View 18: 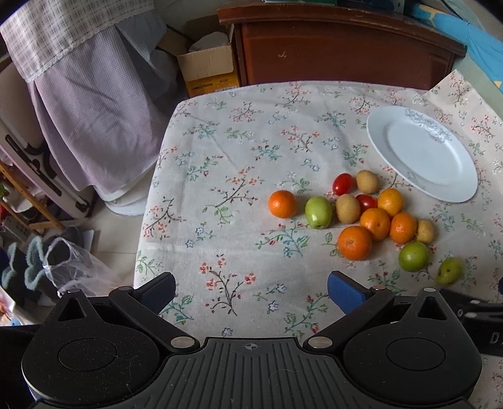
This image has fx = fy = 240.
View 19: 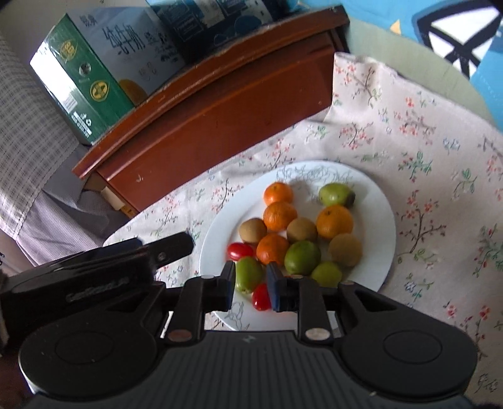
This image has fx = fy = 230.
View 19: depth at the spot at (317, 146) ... 29.6 cm.
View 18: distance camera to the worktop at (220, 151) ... 30.9 cm.
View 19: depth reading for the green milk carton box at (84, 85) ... 23.1 cm.
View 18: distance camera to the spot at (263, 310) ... 19.4 cm.
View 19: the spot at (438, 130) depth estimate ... 15.3 cm.
